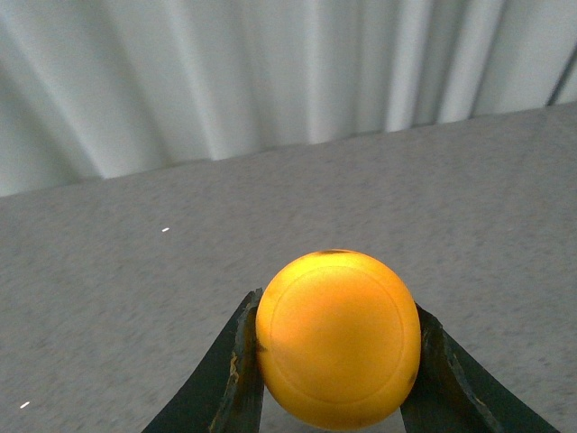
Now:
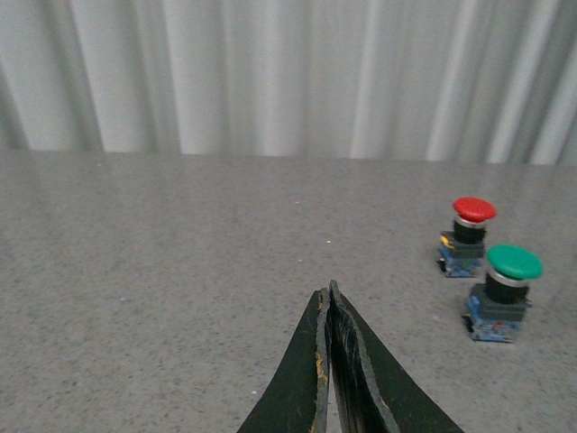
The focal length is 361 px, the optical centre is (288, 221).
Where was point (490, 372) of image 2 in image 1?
out of view
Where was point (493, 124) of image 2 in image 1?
[388, 78]
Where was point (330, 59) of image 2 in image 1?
[139, 30]
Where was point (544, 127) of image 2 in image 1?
[452, 72]
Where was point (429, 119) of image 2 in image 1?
[304, 88]
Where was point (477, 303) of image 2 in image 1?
out of view
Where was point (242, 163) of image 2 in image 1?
[73, 193]
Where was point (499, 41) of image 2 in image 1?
out of view
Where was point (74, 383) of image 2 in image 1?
out of view
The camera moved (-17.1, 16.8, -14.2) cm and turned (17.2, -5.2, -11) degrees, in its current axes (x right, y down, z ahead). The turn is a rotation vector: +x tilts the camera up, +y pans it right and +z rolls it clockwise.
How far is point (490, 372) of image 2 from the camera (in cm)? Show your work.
In image 1: out of view, so can't triangulate
Depth: about 27.0 cm
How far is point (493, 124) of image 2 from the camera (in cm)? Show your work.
In image 1: (388, 78)
Lens distortion: small
With the camera's turn undone = (388, 78) rotated by (-17.2, 5.2, 11) degrees = (432, 214)
Shift in y = 214 - 124 = 90 px
Pixels from centre = 214 - 221 = -7 px
Depth = (focal length * move down - pixels from centre * move ahead) / shift = (361 * 16.8 - (-7) * (-14.2)) / 90 = (6064.8 - 99.4) / 90 = 5965.4 / 90 = 66.3 cm
